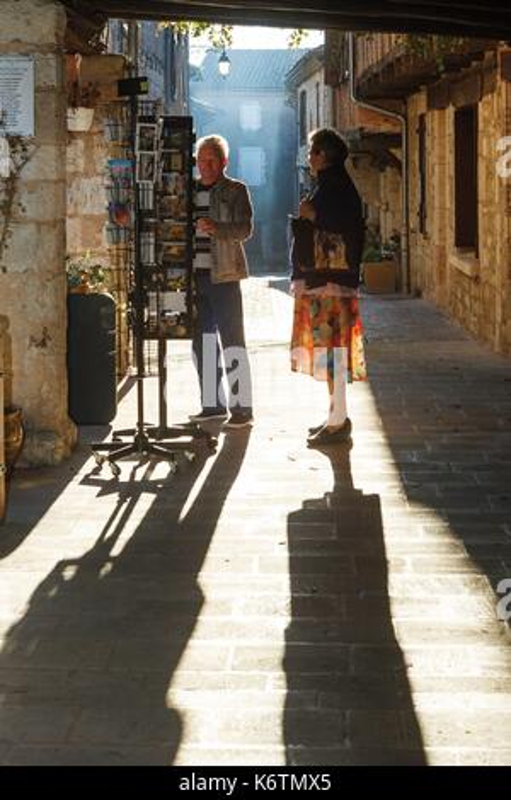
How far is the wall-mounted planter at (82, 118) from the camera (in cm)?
1088.3
